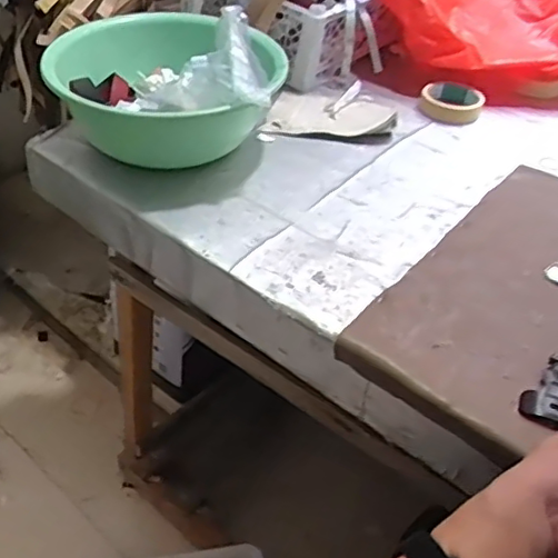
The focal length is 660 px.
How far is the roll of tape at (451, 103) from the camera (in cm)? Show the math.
Edge pixels: (419, 96), (482, 110)
Actual size: about 9.9 cm
Size in pixels = sqrt((482 - 419)^2 + (110 - 96)^2) = 65 px
Distance from the camera = focal length * actual size / size in pixels = 660 * 9.9 / 65 = 100.5 cm
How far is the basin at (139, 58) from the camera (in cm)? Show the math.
Edge pixels: (40, 71), (288, 71)
Actual size: about 34.3 cm
Size in pixels = 288 - 40 = 248 px
Distance from the camera = focal length * actual size / size in pixels = 660 * 34.3 / 248 = 91.3 cm
